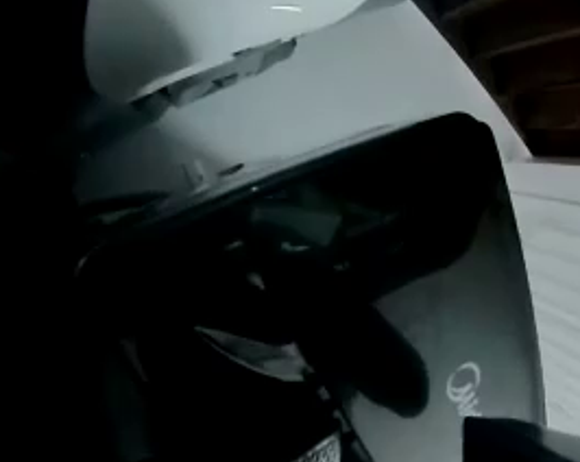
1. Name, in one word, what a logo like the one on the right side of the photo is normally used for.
Branding
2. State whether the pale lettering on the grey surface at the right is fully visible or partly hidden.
Partly hidden
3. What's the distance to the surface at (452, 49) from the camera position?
1.5 metres
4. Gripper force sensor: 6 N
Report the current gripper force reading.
The gripper force sensor reads 6 N.
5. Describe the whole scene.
The view is dim and tilted, with much of the left side lost in darkness. A glossy black shape with rounded corners fills the middle, next to a grey surface with pale lettering, and a smooth whitish object is at the top. Brown slats or beams show in the upper right corner, above a pale surface.
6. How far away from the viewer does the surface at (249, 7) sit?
0.3 metres
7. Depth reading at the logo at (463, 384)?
0.1 metres
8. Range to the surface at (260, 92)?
1.4 metres
